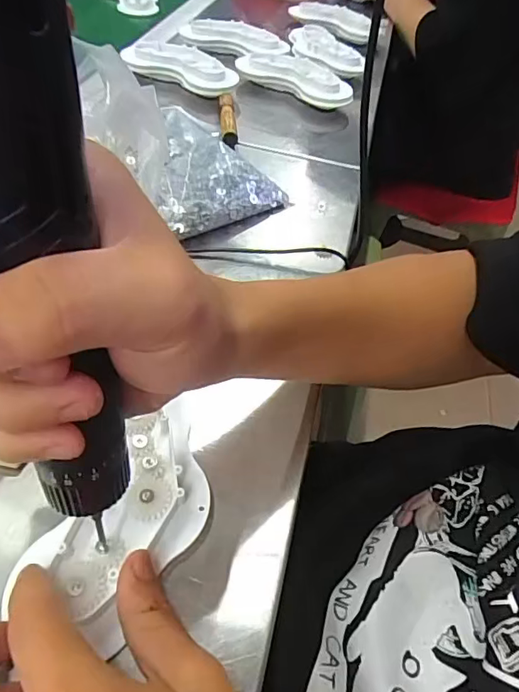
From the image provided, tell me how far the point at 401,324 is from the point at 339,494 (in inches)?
5.34

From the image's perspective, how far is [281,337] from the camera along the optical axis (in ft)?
0.735

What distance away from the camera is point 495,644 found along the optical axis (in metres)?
0.224

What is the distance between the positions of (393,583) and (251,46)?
25.65 inches

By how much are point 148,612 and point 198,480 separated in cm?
7.6

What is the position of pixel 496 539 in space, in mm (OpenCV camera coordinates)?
(129, 105, 274)

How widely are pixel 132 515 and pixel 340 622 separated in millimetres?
125

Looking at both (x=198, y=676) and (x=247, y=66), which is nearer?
(x=198, y=676)

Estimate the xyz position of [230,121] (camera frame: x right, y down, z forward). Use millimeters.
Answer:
(-30, -237, 519)

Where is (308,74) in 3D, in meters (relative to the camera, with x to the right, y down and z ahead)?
(0.060, -0.332, 0.599)

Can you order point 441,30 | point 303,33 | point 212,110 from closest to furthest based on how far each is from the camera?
1. point 212,110
2. point 303,33
3. point 441,30

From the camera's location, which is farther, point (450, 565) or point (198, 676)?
point (450, 565)

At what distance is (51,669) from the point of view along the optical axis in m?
0.159

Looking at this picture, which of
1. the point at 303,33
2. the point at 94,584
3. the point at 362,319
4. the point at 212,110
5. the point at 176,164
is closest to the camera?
the point at 94,584

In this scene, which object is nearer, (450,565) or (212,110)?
(450,565)

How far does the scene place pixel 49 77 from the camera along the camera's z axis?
0.379 ft

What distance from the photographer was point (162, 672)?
0.187 m

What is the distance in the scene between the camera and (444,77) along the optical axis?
834 millimetres

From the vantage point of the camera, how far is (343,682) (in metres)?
0.260

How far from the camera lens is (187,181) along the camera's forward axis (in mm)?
411

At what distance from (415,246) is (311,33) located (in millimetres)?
851

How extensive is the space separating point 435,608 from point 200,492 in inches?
5.50

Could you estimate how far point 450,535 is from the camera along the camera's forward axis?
0.296m
